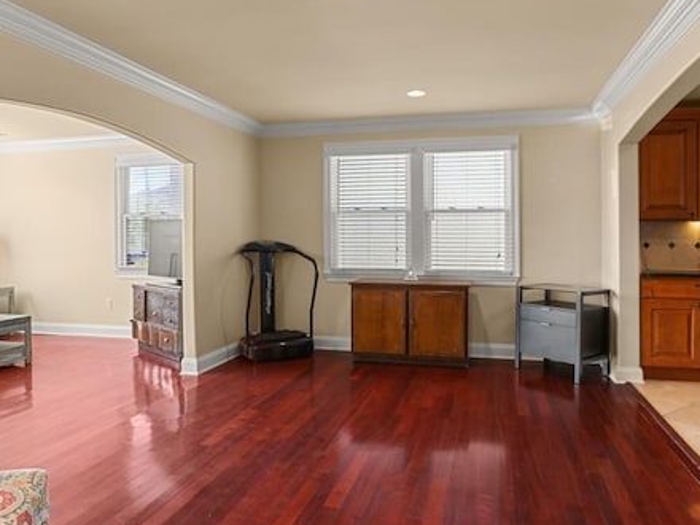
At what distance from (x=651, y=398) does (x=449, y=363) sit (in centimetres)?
184

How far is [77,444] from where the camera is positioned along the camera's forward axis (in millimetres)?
3341

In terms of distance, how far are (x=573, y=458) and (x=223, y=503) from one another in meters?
2.02

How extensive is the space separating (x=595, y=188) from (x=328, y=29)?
11.3 ft

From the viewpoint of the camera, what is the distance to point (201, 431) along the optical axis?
3500 millimetres

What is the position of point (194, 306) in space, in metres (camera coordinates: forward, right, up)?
(4.99, -1.53, -0.43)

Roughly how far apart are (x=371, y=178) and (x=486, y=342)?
90.2 inches

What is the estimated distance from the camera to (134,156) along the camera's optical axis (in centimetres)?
672

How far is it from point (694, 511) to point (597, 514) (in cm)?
49

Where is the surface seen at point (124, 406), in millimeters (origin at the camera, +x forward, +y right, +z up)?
(4080, -1793, -1149)

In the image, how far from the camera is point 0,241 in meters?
7.35

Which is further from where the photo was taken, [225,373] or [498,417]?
[225,373]

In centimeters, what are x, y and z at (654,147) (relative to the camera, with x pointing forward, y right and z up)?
(442, 292, 110)

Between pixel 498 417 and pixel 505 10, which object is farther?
pixel 498 417

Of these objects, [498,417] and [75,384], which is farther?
[75,384]

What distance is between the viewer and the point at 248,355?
5.39 metres

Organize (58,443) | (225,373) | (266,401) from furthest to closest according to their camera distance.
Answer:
(225,373)
(266,401)
(58,443)

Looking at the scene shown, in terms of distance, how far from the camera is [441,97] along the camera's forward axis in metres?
4.59

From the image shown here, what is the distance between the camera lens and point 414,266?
561cm

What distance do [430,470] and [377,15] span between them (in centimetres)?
270

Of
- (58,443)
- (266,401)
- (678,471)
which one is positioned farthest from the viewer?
(266,401)

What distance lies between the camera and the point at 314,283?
590 cm

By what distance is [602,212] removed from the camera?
4944mm
